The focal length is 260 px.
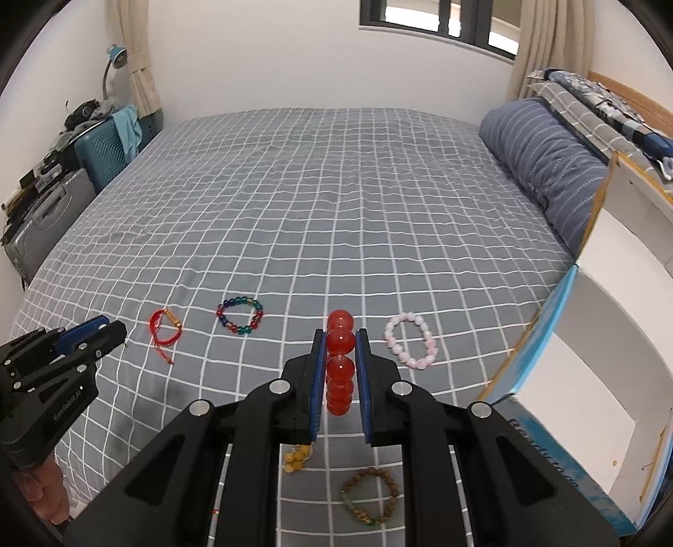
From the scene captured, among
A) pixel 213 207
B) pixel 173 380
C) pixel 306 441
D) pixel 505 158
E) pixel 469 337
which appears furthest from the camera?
pixel 505 158

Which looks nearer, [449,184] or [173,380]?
[173,380]

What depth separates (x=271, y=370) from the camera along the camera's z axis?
0.898 feet

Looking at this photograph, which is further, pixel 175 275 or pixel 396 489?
pixel 175 275

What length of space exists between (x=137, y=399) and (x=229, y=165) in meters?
0.675

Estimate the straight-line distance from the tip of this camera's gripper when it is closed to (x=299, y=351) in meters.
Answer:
0.179

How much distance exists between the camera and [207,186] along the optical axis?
593 mm

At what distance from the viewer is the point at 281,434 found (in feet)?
0.202

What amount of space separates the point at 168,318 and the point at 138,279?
131 millimetres

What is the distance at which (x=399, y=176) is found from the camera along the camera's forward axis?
0.640 m

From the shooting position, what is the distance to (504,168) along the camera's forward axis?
74.3 cm

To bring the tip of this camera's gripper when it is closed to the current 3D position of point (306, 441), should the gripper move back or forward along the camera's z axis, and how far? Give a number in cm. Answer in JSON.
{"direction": "back", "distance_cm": 6.7}

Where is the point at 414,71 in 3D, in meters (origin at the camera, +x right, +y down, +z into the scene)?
(0.293, -0.838, 0.800)

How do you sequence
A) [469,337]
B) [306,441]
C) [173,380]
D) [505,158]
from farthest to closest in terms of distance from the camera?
1. [505,158]
2. [469,337]
3. [173,380]
4. [306,441]

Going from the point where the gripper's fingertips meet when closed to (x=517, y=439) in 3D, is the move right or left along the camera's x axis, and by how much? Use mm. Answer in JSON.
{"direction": "right", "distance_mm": 45}

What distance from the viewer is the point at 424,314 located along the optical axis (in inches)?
13.17

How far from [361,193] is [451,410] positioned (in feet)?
1.781

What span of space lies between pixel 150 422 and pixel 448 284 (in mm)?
457

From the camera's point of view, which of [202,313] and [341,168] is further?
[341,168]

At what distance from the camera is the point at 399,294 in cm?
35.8

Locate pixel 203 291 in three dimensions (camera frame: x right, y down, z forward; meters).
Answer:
(-0.210, 0.025, 0.348)

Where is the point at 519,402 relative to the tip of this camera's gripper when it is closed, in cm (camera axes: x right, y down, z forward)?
(13.3, 6.2, 1.7)

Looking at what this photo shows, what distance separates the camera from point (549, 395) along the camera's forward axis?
0.239m

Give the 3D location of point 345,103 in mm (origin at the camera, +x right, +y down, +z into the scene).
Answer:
(8, -722, 927)

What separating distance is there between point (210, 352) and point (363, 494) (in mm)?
239

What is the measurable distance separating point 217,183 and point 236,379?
1.772 feet

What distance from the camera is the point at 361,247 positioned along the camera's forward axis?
432 millimetres
